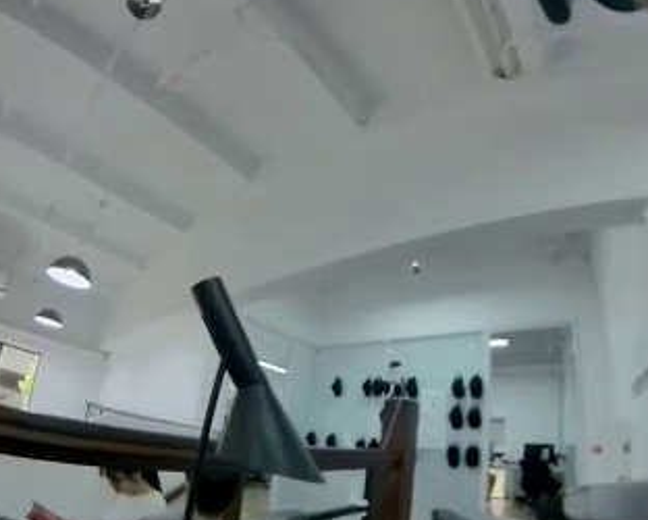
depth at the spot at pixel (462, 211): 1.755 m
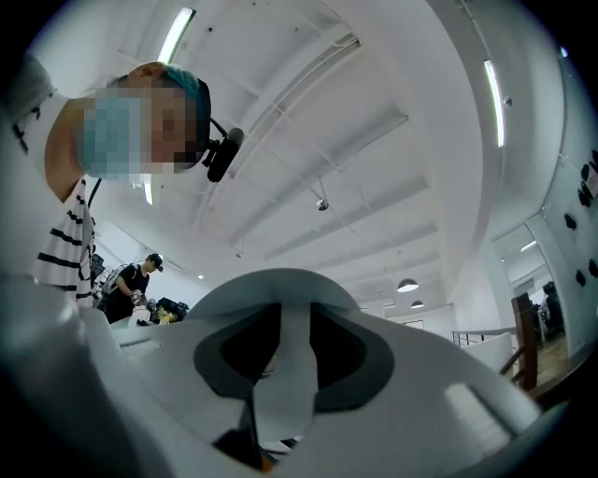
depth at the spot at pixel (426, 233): 2.896 m
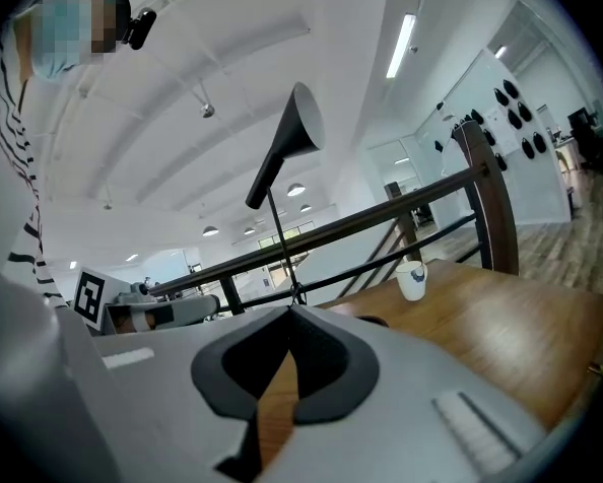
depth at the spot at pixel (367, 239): 2.098 m
